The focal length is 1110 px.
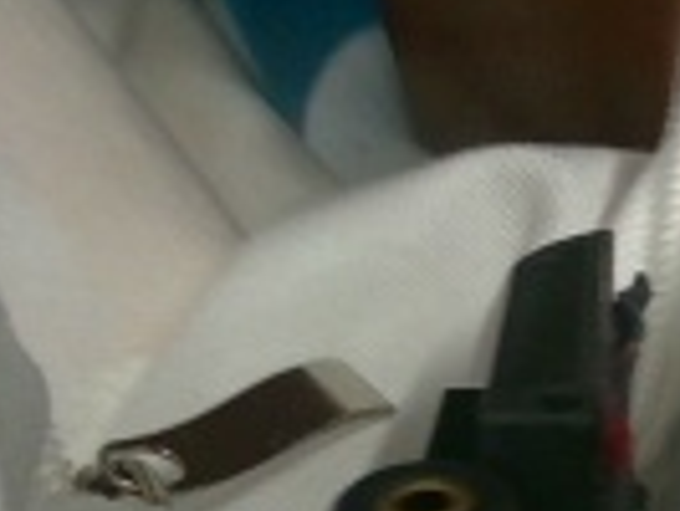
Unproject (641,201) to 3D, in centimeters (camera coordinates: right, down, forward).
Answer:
(3.1, -0.6, 11.1)

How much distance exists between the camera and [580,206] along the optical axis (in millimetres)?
120

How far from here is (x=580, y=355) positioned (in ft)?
0.268

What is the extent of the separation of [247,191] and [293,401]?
8.4 cm

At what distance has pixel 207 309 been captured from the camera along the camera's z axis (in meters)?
0.139

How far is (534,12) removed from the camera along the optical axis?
0.145m

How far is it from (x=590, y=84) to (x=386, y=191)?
39 mm

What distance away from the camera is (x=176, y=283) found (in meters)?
0.144

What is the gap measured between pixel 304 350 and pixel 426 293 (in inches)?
0.57

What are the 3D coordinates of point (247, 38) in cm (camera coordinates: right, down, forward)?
(-1.4, -3.6, 19.5)

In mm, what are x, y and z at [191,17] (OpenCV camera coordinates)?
(-25, -42, 212)

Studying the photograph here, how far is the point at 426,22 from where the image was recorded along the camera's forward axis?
165mm

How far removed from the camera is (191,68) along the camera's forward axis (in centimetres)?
20.6

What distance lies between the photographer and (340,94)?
21.4 centimetres

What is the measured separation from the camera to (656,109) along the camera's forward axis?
0.476ft

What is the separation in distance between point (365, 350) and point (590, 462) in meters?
0.047
